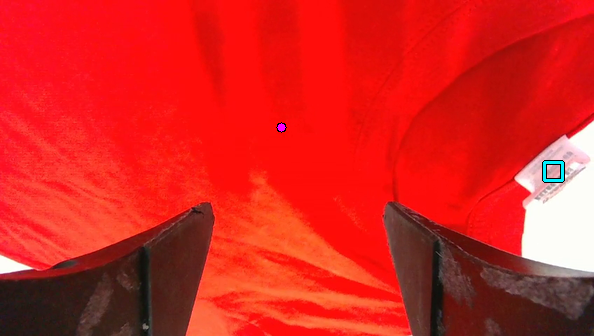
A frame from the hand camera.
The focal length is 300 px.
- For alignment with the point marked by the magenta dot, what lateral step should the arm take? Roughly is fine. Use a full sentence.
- The left-right offset of the point marked by the magenta dot with respect to the end effector is 1 cm to the left.
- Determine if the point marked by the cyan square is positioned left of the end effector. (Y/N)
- N.
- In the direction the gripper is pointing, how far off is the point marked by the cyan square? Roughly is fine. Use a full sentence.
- Depth-wise, along the approach, the point marked by the cyan square lies in front of the fingers by 1 cm.
